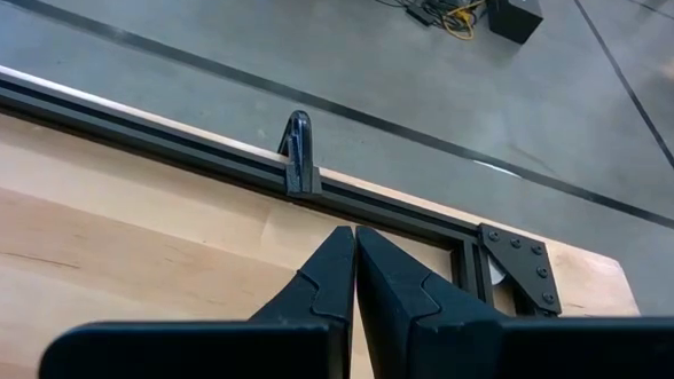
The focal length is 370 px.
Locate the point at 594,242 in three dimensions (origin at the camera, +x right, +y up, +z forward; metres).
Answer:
(1.175, -0.240, 1.731)

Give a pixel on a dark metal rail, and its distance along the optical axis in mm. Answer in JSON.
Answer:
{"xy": [190, 150], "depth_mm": 264}

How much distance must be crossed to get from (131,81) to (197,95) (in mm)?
253

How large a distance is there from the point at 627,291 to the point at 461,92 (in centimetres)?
192.5

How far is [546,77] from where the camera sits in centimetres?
254.1

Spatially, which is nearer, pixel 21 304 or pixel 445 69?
pixel 21 304

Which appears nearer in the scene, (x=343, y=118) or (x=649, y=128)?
(x=343, y=118)

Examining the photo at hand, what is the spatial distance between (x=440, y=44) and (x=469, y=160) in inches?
38.55

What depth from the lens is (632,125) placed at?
2.515 m

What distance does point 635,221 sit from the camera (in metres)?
1.914

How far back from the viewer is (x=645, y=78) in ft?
9.948

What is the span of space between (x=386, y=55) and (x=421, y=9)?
0.676 metres

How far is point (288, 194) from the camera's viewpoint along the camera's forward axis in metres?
0.263

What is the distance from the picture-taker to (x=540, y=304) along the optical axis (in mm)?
278

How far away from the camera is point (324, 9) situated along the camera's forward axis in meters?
2.175

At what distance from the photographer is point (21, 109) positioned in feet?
0.815

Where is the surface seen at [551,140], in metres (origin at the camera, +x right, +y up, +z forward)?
(1.206, 0.278, 2.114)

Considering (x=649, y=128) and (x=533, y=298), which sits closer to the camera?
(x=533, y=298)
